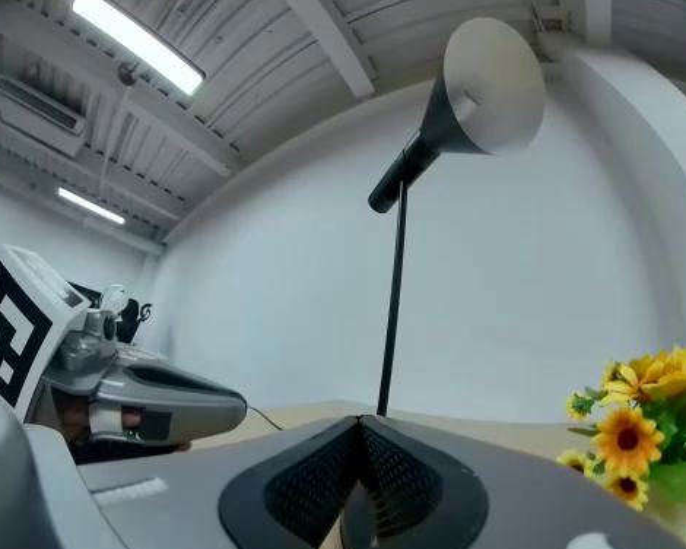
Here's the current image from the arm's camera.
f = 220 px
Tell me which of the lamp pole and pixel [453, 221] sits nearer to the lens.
the lamp pole

